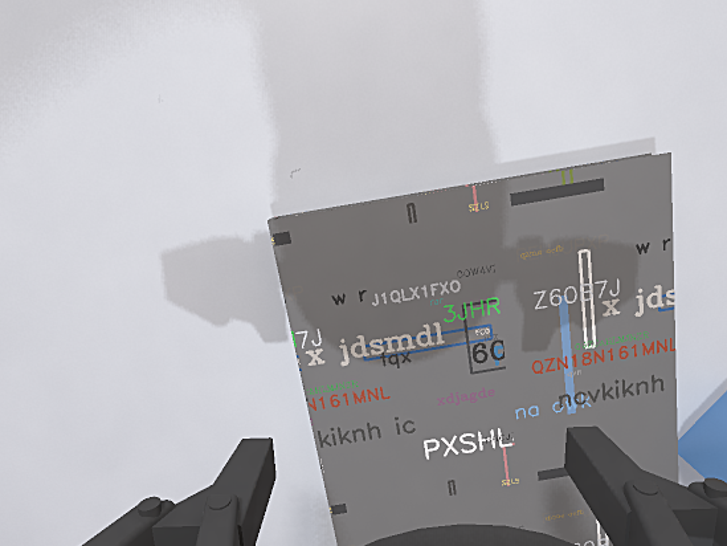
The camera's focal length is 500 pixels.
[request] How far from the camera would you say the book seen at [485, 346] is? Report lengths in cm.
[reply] I'd estimate 17.6 cm.
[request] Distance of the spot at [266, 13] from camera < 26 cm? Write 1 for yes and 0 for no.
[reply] 1
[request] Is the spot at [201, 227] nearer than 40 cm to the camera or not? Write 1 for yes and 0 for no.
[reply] 1
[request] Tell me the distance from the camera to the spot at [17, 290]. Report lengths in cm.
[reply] 18.2 cm or so.
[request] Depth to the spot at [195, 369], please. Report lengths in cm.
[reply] About 18.9 cm.
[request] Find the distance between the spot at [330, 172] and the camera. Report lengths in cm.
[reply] I'd say 17.4 cm.
